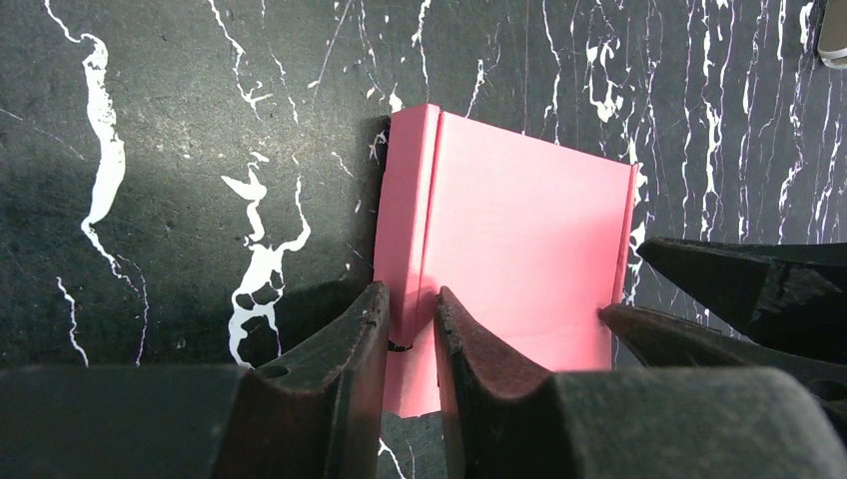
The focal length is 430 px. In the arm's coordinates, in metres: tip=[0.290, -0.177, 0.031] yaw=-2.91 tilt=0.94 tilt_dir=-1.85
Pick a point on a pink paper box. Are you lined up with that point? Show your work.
Pink paper box: at (503, 219)
Spot straight below the gripper: (408, 295)
Offset right in the image ≈ 0.039 m
Offset up in the image ≈ 0.026 m
Image right, in the arm's axes = (cos(yaw), sin(yaw)) = (cos(-2.91), sin(-2.91)) = (-0.973, -0.230)
Image up, in the arm's axes = (-sin(yaw), cos(yaw)) = (0.230, -0.973)
Move = offset right · image right + offset up · image up = 0.039 · (-0.973, -0.230) + 0.026 · (0.230, -0.973) = (-0.032, -0.034) m
Target = tip + move = (0.290, -0.177) + (-0.032, -0.034) = (0.258, -0.211) m
Length of the move = √((-0.032)² + (-0.034)²) = 0.047 m
Lined up (within 0.02 m)? 0.047 ≥ 0.02, so no
